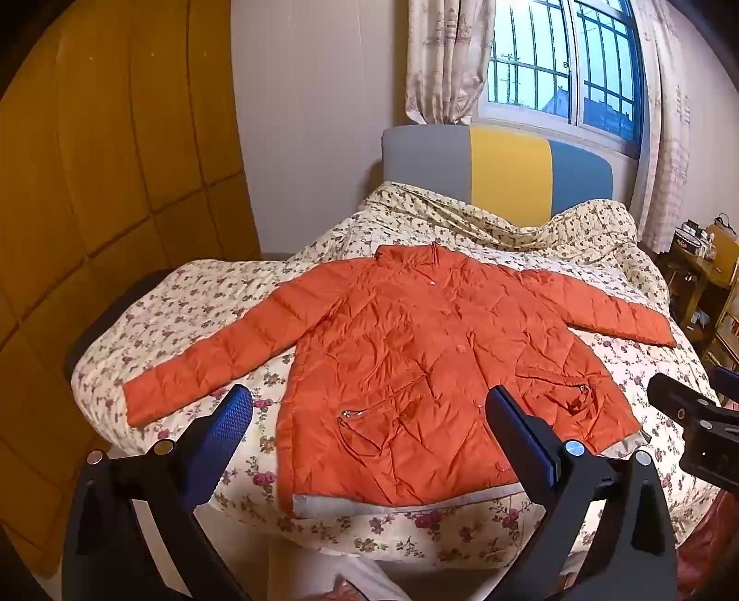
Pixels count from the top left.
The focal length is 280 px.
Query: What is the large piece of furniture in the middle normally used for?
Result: Sleeping on
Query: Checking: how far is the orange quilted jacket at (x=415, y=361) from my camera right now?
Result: 38.7 cm.
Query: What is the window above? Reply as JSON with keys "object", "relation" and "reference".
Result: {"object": "window", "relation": "above", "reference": "headboard"}
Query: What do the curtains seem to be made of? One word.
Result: Fabric
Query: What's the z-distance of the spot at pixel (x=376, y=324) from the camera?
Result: 45.4 cm.
